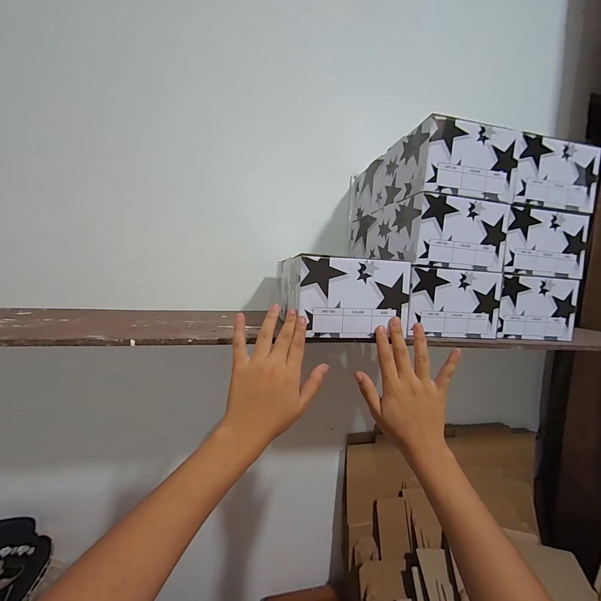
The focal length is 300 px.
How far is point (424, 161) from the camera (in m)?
0.52
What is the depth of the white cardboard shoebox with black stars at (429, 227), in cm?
57.0
